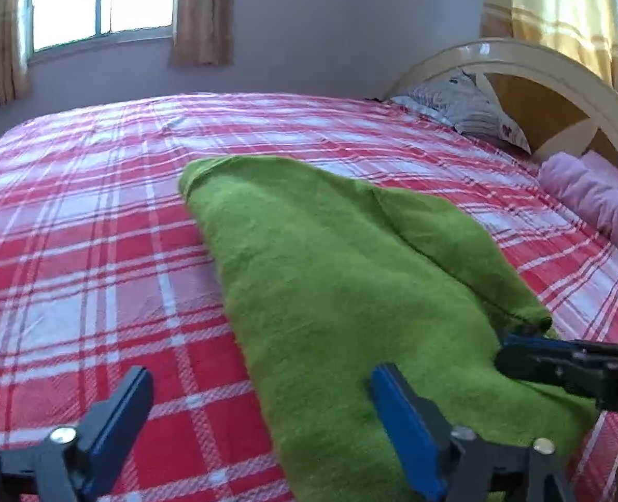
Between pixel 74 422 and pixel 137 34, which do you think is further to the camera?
pixel 137 34

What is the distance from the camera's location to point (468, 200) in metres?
0.43

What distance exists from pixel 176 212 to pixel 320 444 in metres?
0.24

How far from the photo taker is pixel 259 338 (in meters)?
0.14

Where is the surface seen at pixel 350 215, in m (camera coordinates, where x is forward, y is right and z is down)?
(0.228, 0.030, -0.026)

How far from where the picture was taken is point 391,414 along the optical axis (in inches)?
3.62

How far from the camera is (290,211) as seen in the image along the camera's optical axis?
0.687 ft

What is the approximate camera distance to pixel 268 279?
0.524 feet

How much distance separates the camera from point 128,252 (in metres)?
0.21

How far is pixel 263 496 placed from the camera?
0.322ft

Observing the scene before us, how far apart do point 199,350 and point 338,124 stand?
0.69 meters

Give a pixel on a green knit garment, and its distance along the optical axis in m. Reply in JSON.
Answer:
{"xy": [346, 284], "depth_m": 0.162}

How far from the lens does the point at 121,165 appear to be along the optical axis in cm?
36.2

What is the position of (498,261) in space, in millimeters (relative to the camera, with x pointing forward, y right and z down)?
(208, 143, 4)

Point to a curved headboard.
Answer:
(553, 87)

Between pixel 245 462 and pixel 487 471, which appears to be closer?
pixel 487 471

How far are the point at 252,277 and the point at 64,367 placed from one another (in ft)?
0.38

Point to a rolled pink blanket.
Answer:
[594,196]

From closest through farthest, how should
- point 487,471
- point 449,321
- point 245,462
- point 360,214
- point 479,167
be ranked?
point 487,471, point 245,462, point 449,321, point 360,214, point 479,167

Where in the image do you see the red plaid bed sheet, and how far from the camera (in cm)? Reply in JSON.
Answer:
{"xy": [60, 268], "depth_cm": 18.1}

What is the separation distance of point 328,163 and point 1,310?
426mm

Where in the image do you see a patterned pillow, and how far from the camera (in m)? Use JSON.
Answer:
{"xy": [465, 108], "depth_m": 1.025}
